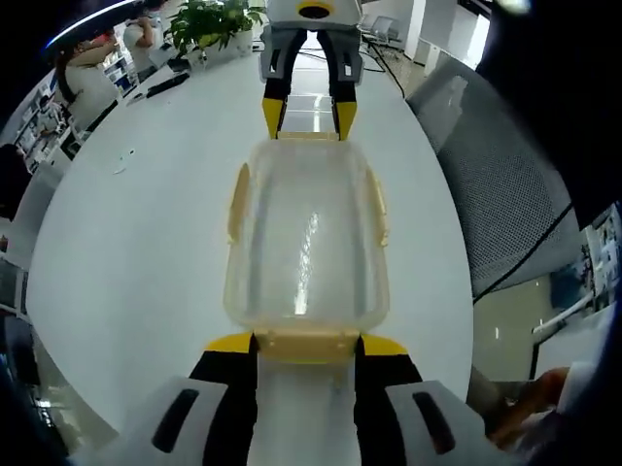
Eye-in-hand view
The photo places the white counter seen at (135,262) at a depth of 19.3 cm.
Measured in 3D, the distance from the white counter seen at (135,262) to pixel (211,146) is 20.3 cm.
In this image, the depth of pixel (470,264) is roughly 20.4 cm.
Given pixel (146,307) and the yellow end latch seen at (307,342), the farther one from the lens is pixel (146,307).
